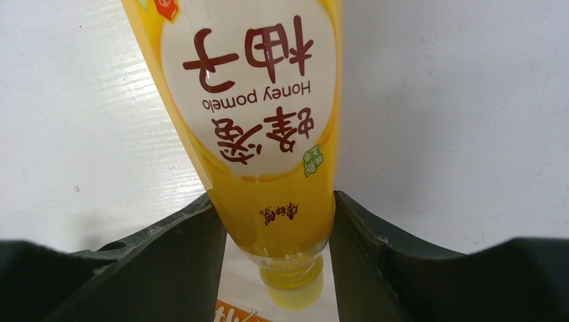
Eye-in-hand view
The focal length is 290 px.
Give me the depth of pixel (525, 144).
Close to 140 millimeters.
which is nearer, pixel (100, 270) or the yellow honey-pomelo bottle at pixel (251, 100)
Pixel (100, 270) is closer.
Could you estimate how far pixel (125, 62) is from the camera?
134 millimeters from the camera.
